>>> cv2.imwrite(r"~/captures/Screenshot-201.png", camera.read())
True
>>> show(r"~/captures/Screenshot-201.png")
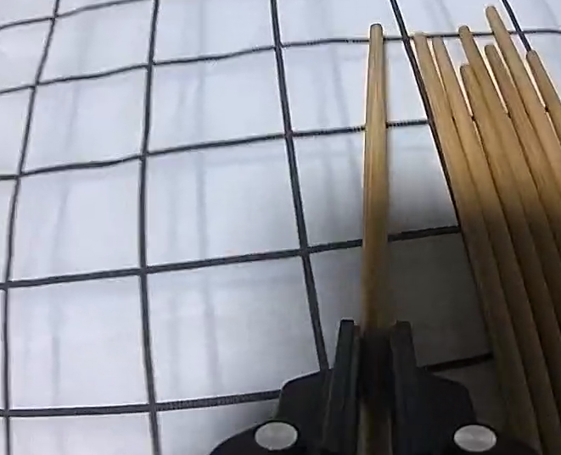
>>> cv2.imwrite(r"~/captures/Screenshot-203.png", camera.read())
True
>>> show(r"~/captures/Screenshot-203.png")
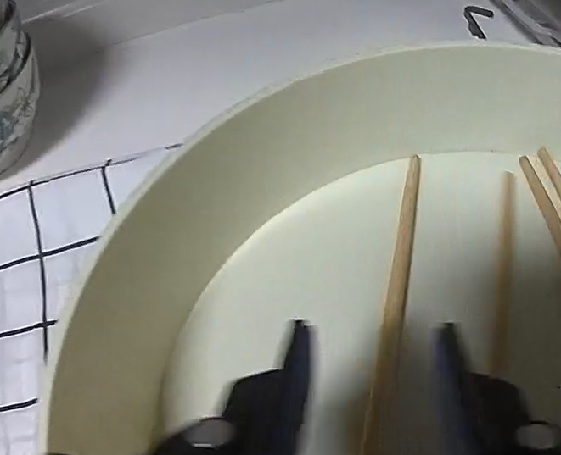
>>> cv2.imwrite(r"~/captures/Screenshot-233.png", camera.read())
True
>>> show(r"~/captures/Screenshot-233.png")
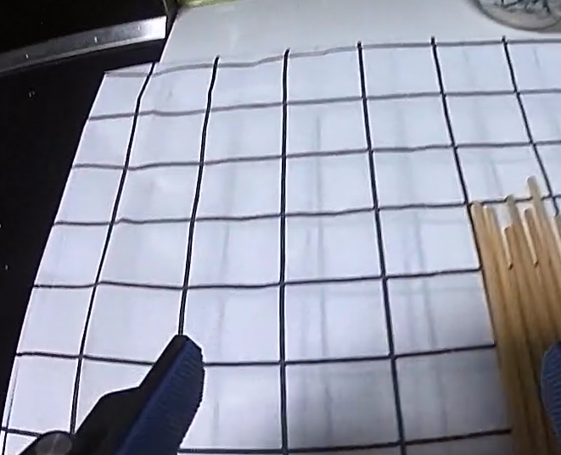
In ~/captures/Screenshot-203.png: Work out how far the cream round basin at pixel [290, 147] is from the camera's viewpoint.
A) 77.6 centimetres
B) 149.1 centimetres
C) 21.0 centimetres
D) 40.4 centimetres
C
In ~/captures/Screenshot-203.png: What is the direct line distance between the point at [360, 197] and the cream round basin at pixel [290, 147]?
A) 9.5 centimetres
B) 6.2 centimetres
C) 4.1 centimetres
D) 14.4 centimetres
C
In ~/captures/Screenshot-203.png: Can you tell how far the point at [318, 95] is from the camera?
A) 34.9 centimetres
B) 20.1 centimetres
B
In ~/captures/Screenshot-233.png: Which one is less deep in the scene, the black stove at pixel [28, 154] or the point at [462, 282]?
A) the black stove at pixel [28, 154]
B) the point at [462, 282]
B
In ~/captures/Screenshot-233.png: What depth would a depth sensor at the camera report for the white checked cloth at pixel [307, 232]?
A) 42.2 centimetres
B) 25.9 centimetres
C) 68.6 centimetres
B
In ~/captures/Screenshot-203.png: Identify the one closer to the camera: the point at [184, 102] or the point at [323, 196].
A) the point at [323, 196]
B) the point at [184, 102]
A
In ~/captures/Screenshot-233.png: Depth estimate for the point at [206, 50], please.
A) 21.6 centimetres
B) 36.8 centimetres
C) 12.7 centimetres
B
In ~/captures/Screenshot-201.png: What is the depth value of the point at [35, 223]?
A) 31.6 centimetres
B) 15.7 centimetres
B
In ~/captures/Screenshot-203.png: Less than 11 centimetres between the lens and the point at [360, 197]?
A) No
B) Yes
A
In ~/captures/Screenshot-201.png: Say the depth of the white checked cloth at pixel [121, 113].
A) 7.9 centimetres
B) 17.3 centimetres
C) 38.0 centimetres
B
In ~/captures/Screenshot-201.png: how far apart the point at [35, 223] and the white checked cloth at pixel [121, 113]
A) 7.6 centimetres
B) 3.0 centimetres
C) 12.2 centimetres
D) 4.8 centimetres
D
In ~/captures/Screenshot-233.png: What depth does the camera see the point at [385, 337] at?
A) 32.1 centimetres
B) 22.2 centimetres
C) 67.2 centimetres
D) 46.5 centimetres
B
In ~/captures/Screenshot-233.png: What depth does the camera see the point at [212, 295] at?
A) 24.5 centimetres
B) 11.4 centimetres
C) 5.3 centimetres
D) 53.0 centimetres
A
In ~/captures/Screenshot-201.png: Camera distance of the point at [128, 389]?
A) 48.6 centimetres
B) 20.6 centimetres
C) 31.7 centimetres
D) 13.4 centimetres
D
